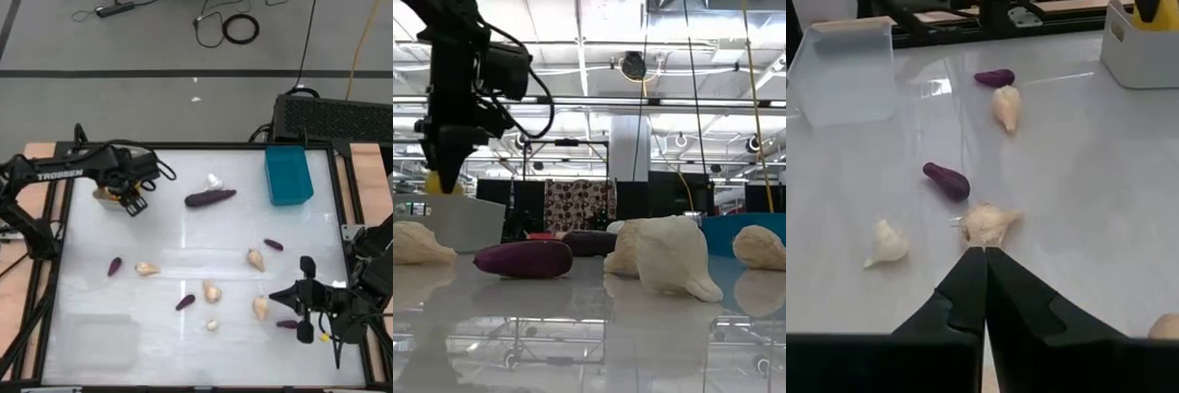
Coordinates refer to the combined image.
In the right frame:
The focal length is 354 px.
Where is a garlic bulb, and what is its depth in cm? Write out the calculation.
Location: (987, 223)
Edges: (960, 224), (1009, 226)
Span in the image = √((1009 − 960)² + (226 − 224)²) = 49 px
Real span ≈ 4.1 cm
Depth = focal length × real span ÷ span in the image = 354 × 4.1 ÷ 49 = 29.6 cm
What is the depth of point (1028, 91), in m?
0.505
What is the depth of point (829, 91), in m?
0.422
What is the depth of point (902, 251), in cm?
29.5
